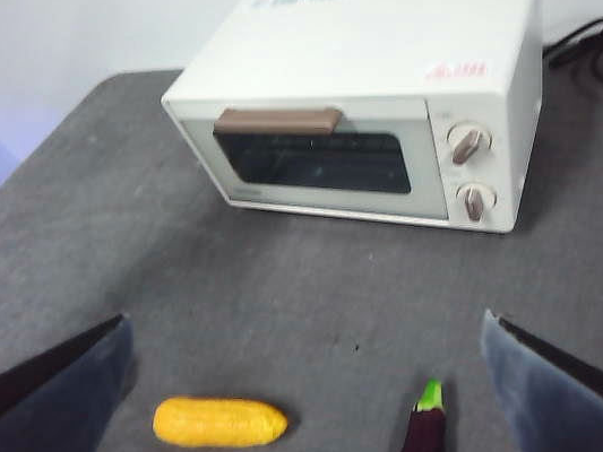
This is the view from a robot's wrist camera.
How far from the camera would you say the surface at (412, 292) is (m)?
roughly 0.535 m
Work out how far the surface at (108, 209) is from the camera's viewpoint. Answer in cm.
roughly 80.6 cm
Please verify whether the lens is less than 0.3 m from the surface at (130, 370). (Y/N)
N
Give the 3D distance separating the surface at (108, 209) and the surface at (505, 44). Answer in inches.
roughly 24.4 in
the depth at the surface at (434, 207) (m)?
roughly 0.528 m
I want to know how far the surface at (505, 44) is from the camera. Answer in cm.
roughly 42.3 cm
